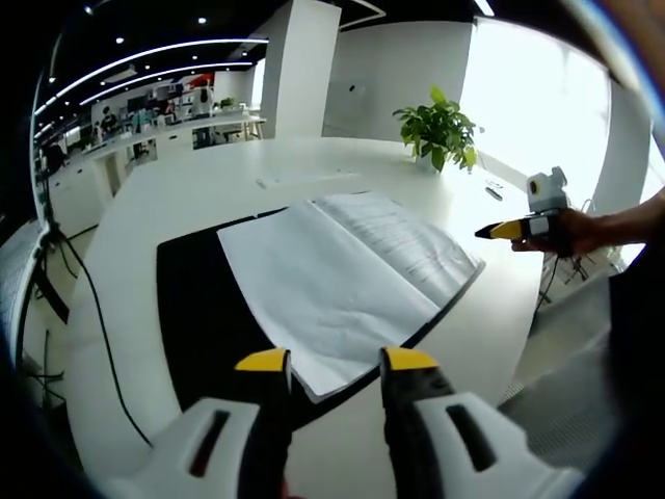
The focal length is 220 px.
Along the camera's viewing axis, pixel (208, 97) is 293.8 centimeters out.
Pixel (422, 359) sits 8.9 centimeters from the camera.
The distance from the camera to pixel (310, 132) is 276.7 centimeters.
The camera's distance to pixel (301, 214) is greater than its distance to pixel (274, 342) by 18.2 centimeters.
